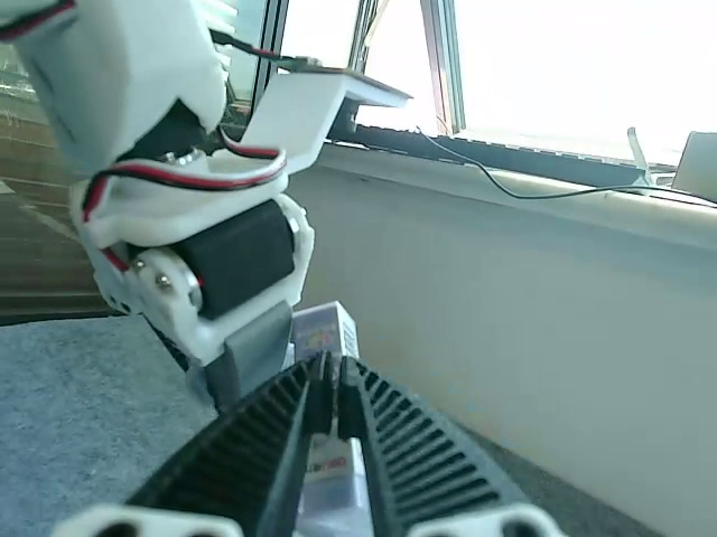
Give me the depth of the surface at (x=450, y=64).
91 centimetres from the camera.
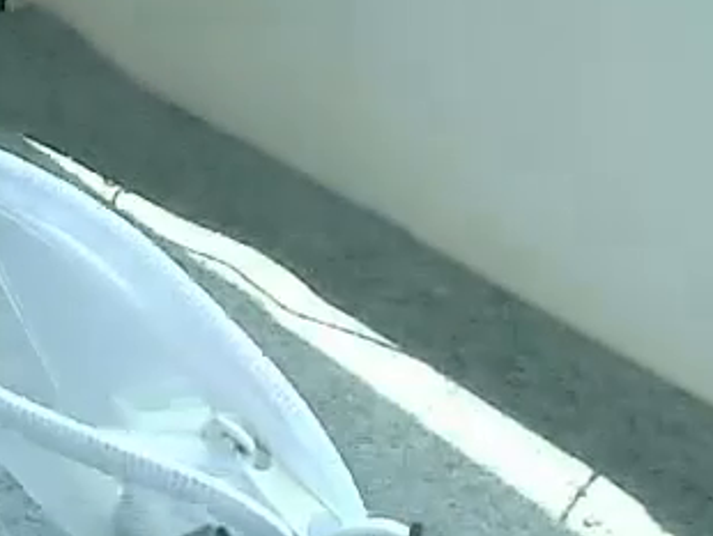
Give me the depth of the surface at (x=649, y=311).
54 centimetres from the camera.
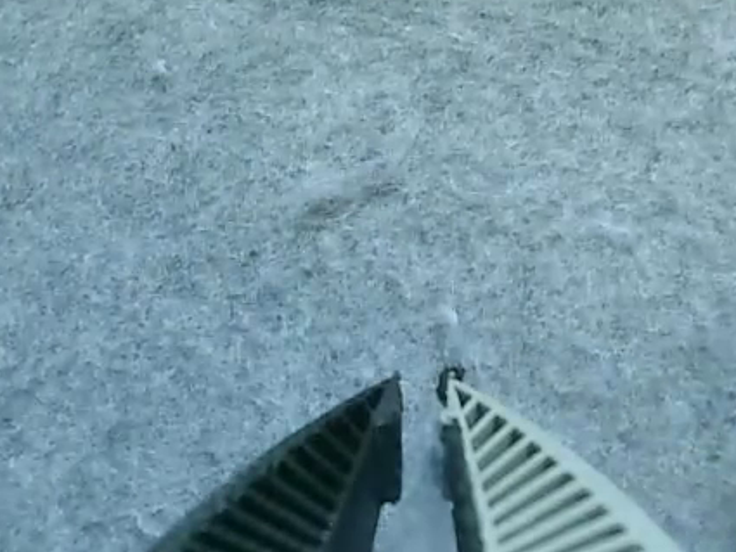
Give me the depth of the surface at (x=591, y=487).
10 centimetres from the camera.
